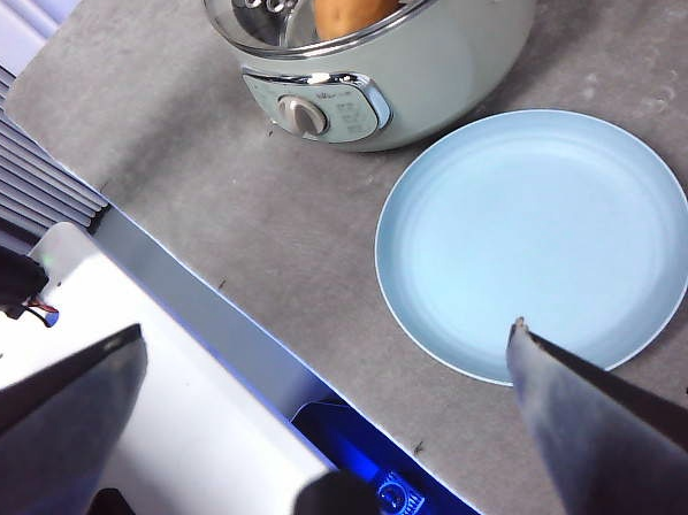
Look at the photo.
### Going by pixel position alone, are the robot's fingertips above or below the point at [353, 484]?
above

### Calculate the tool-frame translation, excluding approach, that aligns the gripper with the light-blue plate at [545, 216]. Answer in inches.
6.1 in right, 1.9 in down

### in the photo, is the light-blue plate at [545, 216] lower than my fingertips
no

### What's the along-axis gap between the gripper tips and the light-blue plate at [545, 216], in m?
0.233 m

